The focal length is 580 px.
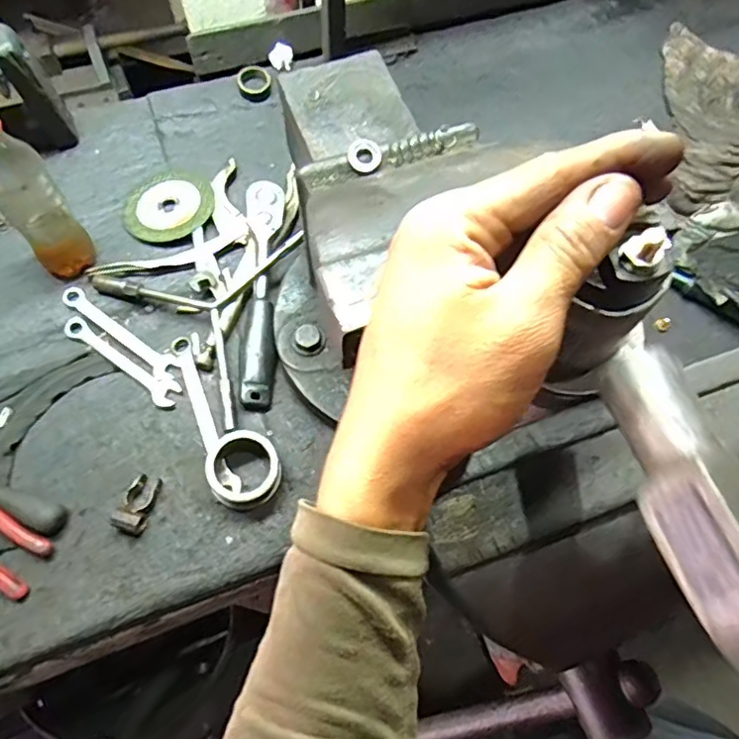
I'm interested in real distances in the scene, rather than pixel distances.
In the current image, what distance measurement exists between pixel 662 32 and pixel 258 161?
1.924 feet

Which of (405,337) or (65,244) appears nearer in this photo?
(405,337)

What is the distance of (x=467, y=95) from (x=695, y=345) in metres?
0.419

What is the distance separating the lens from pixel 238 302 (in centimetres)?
58.4

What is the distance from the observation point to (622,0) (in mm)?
829

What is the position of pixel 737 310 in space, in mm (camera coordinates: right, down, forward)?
(384, -61, 601)

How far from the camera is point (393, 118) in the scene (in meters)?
0.506

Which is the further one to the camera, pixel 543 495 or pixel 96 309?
pixel 96 309

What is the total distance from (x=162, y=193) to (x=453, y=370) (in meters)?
0.562

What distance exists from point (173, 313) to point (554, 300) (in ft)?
1.622

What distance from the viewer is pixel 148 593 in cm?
48.8

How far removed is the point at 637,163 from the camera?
20.0 centimetres

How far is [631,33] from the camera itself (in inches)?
30.83

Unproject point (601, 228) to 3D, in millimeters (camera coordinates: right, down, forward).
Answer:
(79, -48, 196)

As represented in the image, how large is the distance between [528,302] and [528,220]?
1.46 inches

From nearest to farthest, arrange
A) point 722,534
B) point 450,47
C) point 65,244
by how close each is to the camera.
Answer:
1. point 722,534
2. point 65,244
3. point 450,47

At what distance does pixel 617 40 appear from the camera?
2.550 feet

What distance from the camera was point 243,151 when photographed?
0.693m

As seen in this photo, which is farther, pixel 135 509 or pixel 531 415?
pixel 135 509

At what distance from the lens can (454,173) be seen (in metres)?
0.359

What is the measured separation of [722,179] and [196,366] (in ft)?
2.047

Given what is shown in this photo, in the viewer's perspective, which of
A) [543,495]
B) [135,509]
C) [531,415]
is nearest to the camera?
[543,495]

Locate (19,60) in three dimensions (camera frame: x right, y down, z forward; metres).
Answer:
(-0.338, -0.298, 0.557)
